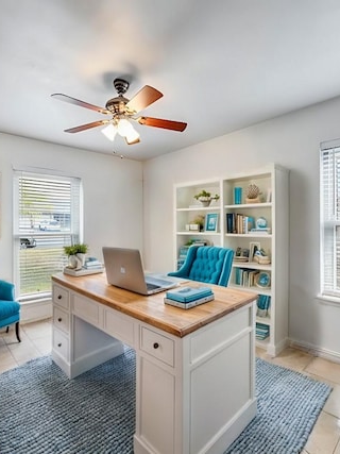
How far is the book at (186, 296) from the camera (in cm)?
161.5
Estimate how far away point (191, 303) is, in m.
1.591
